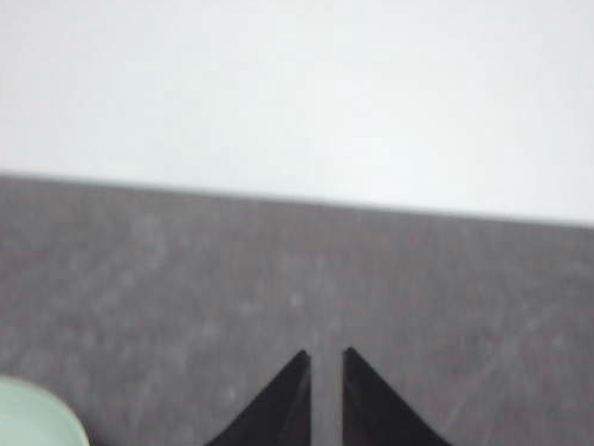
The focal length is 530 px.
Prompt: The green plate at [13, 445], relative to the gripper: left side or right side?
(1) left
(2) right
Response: (1) left

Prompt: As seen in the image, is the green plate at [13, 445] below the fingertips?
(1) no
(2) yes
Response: (2) yes

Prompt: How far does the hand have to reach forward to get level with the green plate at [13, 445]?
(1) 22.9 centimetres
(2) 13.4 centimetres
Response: (2) 13.4 centimetres

